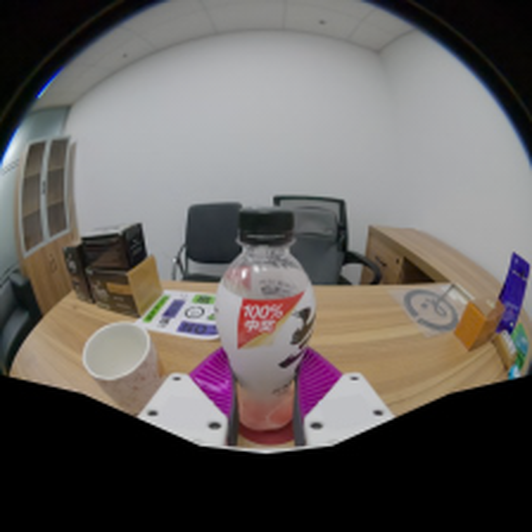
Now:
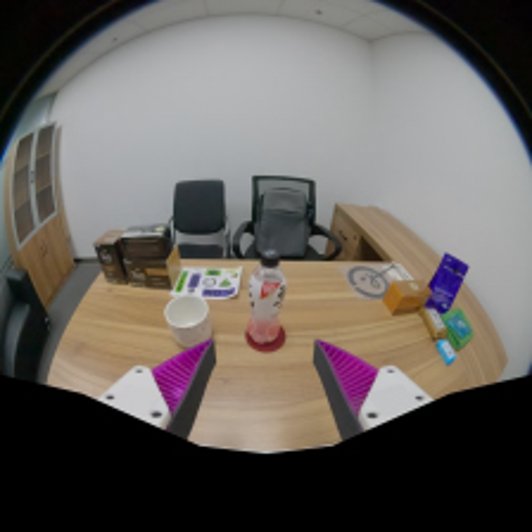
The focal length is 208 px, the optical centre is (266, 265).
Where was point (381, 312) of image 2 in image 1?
[455, 350]
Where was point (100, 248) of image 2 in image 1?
[67, 252]
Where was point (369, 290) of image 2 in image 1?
[435, 321]
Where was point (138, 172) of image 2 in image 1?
[152, 194]
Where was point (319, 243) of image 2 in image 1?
[353, 273]
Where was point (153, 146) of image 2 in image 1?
[167, 166]
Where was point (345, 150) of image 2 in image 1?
[374, 168]
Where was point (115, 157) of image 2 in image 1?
[128, 178]
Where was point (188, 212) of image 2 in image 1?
[202, 238]
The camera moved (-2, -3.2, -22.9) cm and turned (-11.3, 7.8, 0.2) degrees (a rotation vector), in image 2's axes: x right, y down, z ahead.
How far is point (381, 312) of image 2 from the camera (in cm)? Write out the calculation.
Same point in image 1: (455, 350)
Lens distortion: too large to triangulate
Depth ≈ 51.8 cm
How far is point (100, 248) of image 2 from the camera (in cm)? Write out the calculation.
Same point in image 1: (67, 252)
Lens distortion: too large to triangulate
Depth ≈ 45.7 cm
